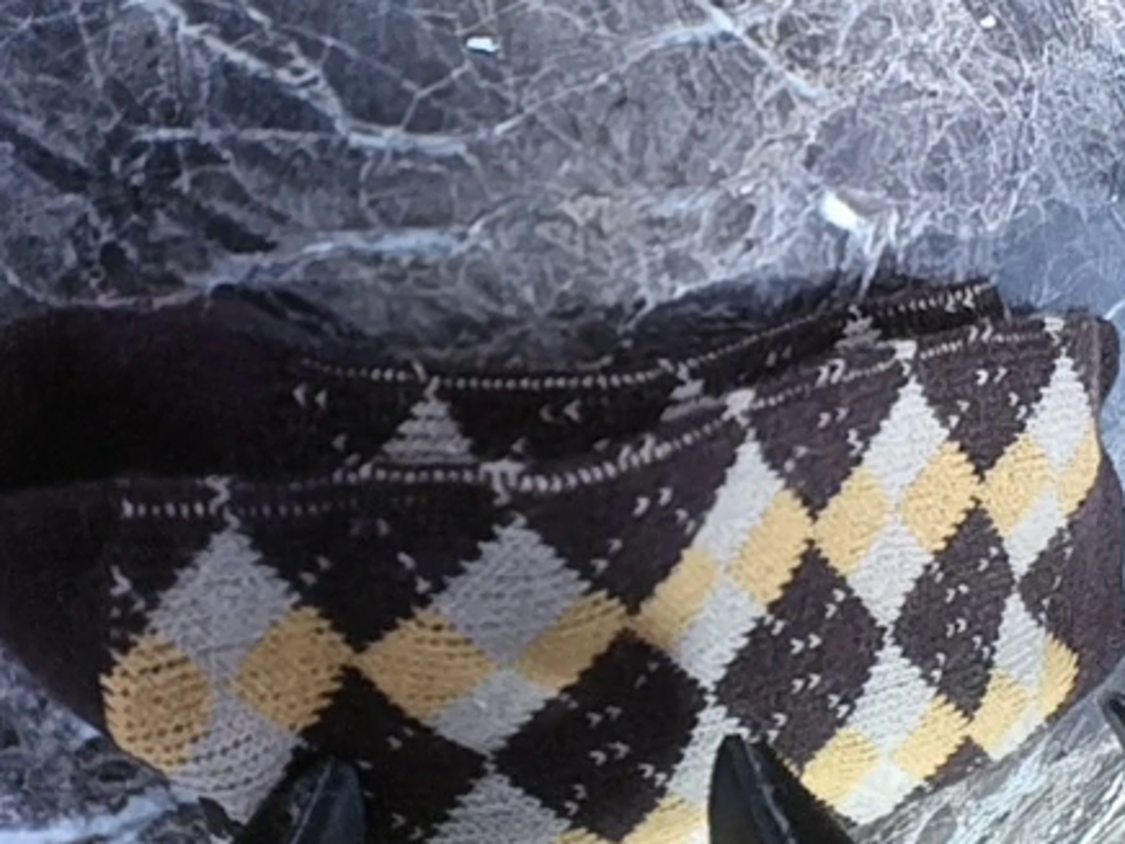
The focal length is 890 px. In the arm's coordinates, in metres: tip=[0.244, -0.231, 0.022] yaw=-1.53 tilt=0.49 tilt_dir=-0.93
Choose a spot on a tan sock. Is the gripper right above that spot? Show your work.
Tan sock: pixel (589, 576)
Where the gripper would land: (525, 777)
Error right in the image ≈ 0.005 m
Error up in the image ≈ 0.028 m
Image right, in the arm's axes = (cos(yaw), sin(yaw)) = (cos(-1.53), sin(-1.53)) = (0.041, -0.999)
Image up, in the arm's axes = (-sin(yaw), cos(yaw)) = (0.999, 0.041)
Move = error right × image right + error up × image up = 0.005 × (0.041, -0.999) + 0.028 × (0.999, 0.041) = (0.028, -0.004) m
New position = tip + move = (0.244, -0.231) + (0.028, -0.004) = (0.272, -0.235) m
Length of the move = √(0.028² + (-0.004)²) = 0.028 m
Lined up (within 0.02 m)? 0.028 ≥ 0.02, so no
